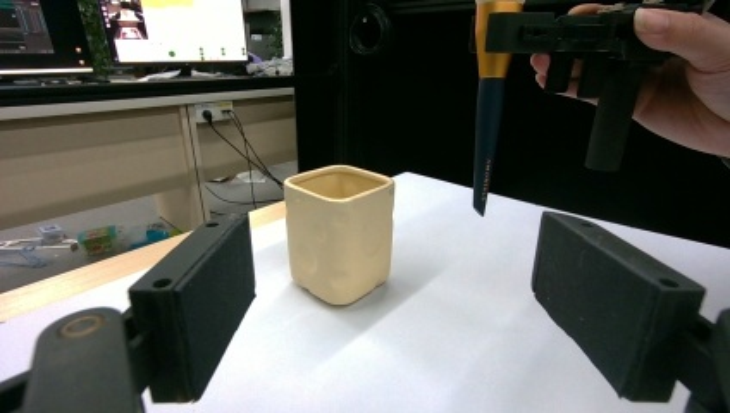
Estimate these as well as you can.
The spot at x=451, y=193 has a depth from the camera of 63.8 centimetres.
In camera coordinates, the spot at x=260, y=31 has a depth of 346.8 centimetres.
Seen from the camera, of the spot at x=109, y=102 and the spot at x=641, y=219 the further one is the spot at x=109, y=102.
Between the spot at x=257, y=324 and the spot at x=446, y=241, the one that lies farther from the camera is the spot at x=446, y=241.
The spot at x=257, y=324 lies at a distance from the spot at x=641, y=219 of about 103.8 centimetres.
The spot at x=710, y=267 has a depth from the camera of 42.2 centimetres.
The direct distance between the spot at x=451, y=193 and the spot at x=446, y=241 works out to 18.6 centimetres.
